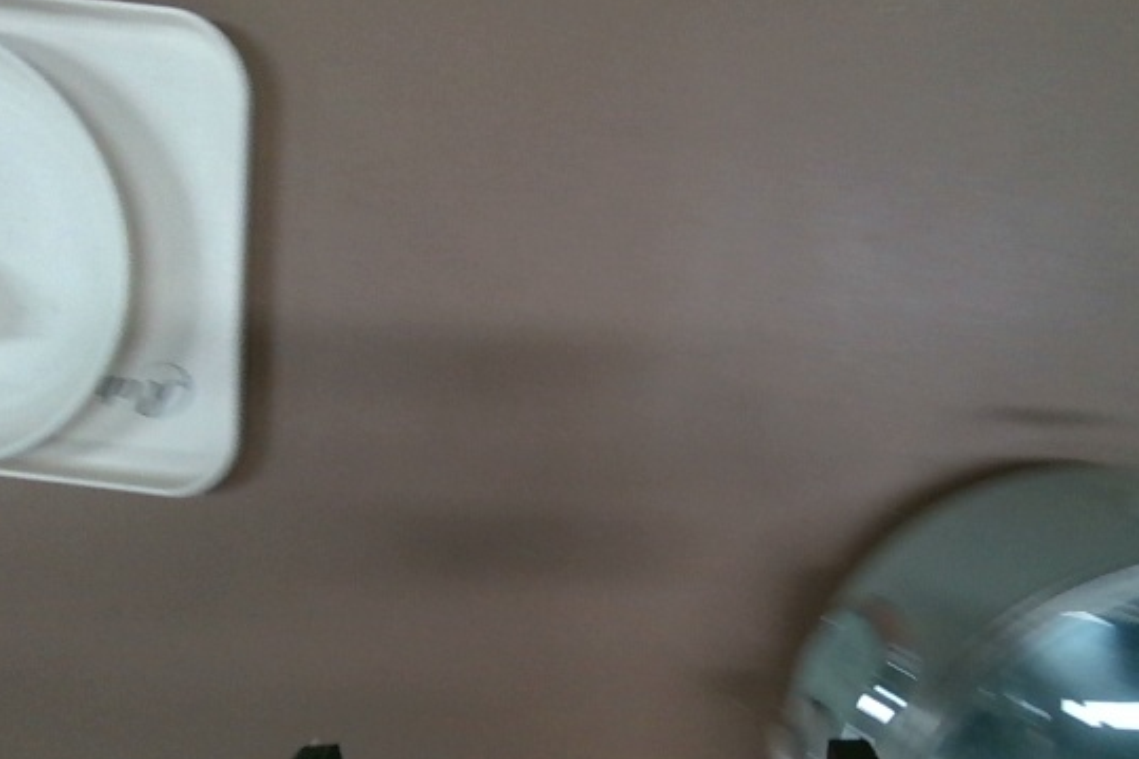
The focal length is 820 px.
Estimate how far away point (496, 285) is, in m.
0.376
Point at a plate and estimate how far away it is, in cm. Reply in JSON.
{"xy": [41, 213], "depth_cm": 37.9}
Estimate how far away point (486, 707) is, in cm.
41.3
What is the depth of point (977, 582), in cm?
29.1
